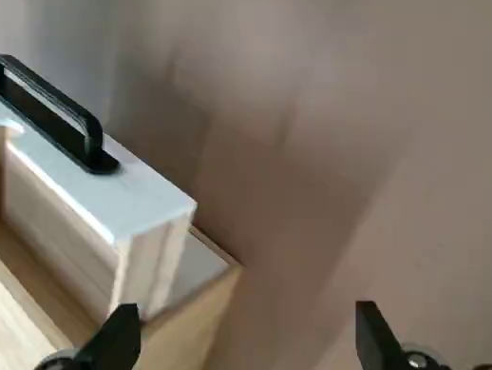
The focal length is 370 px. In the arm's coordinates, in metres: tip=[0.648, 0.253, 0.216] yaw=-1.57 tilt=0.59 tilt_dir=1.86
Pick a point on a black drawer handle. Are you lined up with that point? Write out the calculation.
Black drawer handle: at (47, 123)
Where the gripper would land: (389, 181)
Gap right in the image ~ -0.255 m
Gap up in the image ~ 0.052 m
Image right, in the arm's axes = (cos(yaw), sin(yaw)) = (cos(-1.57), sin(-1.57)) = (0.001, -1.000)
Image up, in the arm's axes = (-sin(yaw), cos(yaw)) = (1.000, 0.001)
Move = gap right * image right + gap up * image up = -0.255 * (0.001, -1.000) + 0.052 * (1.000, 0.001) = (0.052, 0.255) m
Goal = tip + move = (0.648, 0.253) + (0.052, 0.255) = (0.700, 0.508) m
Distance to move = sqrt(0.052**2 + 0.255**2) = 0.260 m
Lined up (within 0.02 m)? 0.260 >= 0.02, so no
